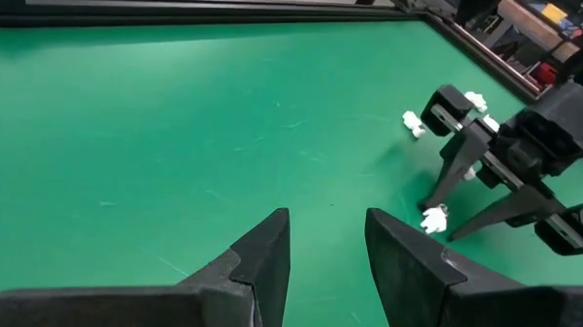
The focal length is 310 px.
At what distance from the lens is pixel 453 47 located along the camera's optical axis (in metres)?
0.637

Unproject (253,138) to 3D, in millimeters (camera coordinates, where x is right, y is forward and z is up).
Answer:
(-30, 253, 20)

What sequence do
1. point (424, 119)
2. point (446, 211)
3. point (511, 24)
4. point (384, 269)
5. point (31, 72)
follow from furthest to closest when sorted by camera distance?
point (511, 24) > point (424, 119) > point (446, 211) > point (31, 72) > point (384, 269)

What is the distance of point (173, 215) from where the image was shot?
0.188m

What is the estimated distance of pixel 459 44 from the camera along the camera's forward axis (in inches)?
25.45

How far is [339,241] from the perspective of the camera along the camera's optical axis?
220 mm

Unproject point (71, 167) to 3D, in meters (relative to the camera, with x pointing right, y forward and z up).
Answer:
(-0.127, 0.183, -0.003)

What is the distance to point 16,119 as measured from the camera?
0.621 feet

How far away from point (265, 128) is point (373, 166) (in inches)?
4.11

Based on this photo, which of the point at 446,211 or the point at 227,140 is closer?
the point at 227,140

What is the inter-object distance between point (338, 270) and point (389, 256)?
130 millimetres

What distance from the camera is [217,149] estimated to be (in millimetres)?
232

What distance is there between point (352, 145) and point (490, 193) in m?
0.176

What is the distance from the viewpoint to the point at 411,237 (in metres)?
0.080

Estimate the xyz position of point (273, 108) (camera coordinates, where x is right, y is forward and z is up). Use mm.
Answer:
(-16, 285, 49)

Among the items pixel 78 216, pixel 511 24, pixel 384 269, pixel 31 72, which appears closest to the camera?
pixel 384 269

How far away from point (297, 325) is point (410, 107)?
30.3cm

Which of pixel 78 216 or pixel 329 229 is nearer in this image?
pixel 78 216

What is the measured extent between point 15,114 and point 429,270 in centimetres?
23.8

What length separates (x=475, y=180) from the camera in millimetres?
344

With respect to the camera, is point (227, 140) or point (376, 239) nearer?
point (376, 239)

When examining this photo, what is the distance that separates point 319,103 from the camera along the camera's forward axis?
1.041 feet

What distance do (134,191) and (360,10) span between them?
0.465 m
